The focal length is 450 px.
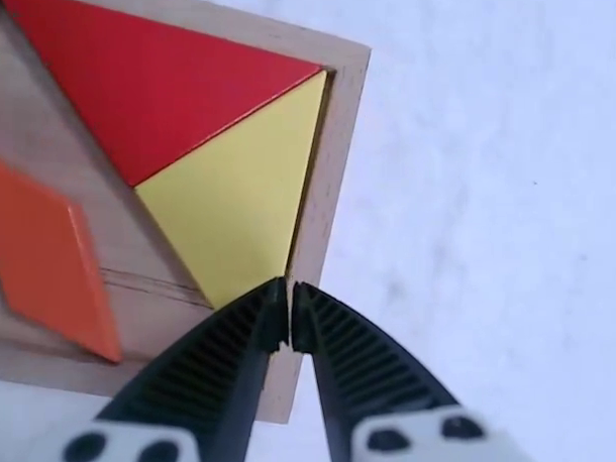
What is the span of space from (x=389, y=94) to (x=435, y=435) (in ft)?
0.357

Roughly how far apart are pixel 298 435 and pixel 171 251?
7.4 cm

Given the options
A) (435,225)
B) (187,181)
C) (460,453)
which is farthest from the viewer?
(435,225)

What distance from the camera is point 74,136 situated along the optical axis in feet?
0.448

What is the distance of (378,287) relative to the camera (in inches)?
6.02

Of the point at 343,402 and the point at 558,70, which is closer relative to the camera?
the point at 343,402

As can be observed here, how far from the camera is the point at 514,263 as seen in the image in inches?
6.26

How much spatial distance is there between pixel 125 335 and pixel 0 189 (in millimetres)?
55

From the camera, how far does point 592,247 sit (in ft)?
0.535

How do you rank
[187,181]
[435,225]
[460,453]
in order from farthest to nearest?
[435,225], [187,181], [460,453]

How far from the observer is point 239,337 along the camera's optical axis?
0.349 ft

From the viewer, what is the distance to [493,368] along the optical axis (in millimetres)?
160

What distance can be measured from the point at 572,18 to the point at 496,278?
95 mm

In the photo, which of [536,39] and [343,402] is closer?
[343,402]

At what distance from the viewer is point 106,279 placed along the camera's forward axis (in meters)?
0.140

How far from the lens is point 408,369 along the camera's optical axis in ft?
0.305

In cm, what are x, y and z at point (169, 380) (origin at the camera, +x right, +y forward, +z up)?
(-2.8, 9.3, -3.0)

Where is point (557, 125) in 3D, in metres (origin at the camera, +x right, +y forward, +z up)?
(0.088, 0.159, 0.037)

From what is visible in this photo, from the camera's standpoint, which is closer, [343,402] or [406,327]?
[343,402]

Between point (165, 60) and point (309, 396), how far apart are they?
0.114 metres

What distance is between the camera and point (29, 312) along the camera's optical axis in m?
0.137

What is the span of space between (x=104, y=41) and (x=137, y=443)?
4.25 inches

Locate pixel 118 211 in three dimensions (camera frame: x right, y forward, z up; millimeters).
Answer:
(-58, 140, 6)
